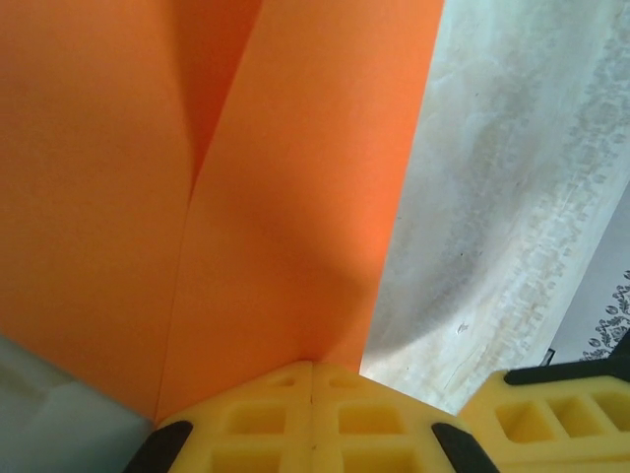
Query: In this picture, how far from the camera is pixel [373, 192]?
1: 0.13 m
2: 0.05 m
3: 0.08 m
Result: 3
Query: the depth at pixel [415, 344]?
1: 0.23 m
2: 0.37 m
3: 0.14 m
4: 0.09 m
Result: 3
Query: i need the depth for pixel [121, 406]
1: 0.04 m
2: 0.06 m
Result: 2
Query: Looking at this photo, what's the depth of pixel [141, 130]?
1: 0.05 m
2: 0.02 m
Result: 1
Query: Straight-line distance, pixel [373, 192] to pixel [419, 127]?
1: 0.01 m
2: 0.02 m
Result: 2
Query: Tell me: pixel [419, 127] or pixel [401, 266], which is nearer the camera?
1: pixel [419, 127]
2: pixel [401, 266]
Result: 1
Query: Estimate the distance between the camera and pixel [438, 56].
1: 0.08 m
2: 0.13 m
3: 0.05 m
Result: 1
